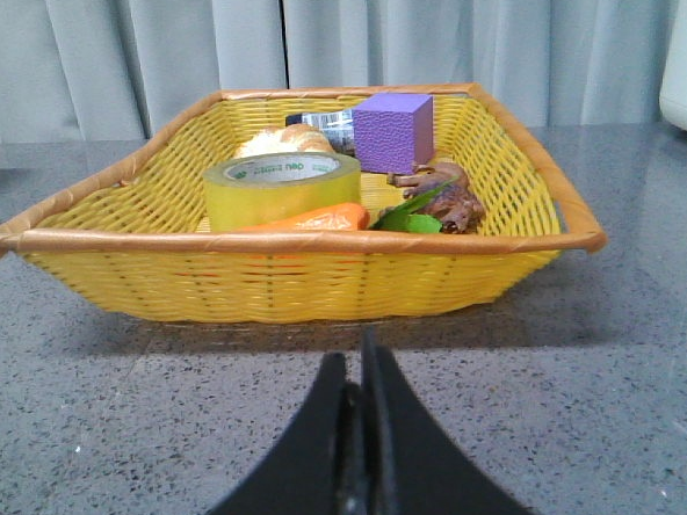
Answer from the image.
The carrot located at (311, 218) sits 334 mm from the camera.
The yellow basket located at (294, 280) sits 282 mm from the camera.
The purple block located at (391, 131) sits 508 mm from the camera.
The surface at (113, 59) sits 718 mm from the camera.
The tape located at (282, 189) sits 353 mm from the camera.
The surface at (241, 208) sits 357 mm from the camera.
